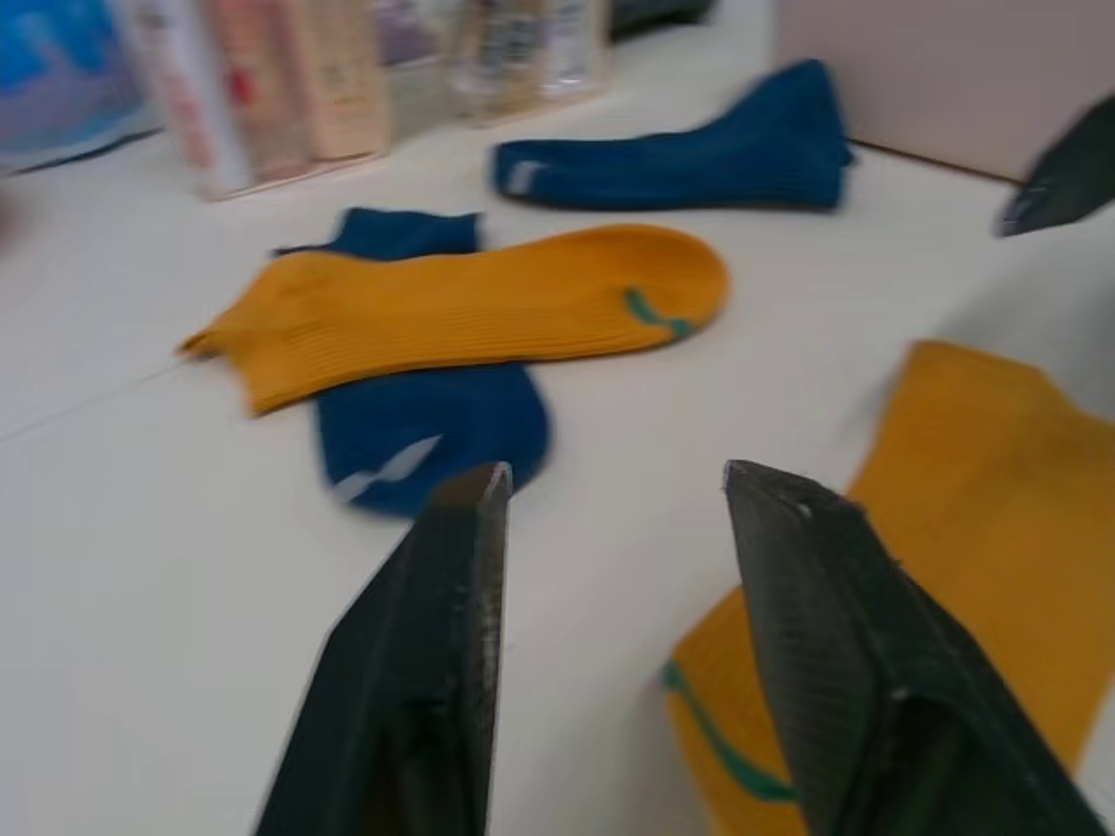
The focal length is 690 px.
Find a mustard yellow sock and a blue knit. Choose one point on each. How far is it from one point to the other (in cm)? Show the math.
Mustard yellow sock: pixel (323, 321), depth ~ 29.4 cm
Blue knit: pixel (779, 114), depth ~ 36.6 cm
Gap in the image plane ~ 25.1 cm
Depth gap = 36.6 - 29.4 = 7.2 cm
Total distance = sqrt(gap in the image plane**2 + depth gap**2) = sqrt(25.1**2 + 7.2**2) = 26.1 cm
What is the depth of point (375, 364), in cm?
26.6
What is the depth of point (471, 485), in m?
0.087
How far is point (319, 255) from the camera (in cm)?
32.1
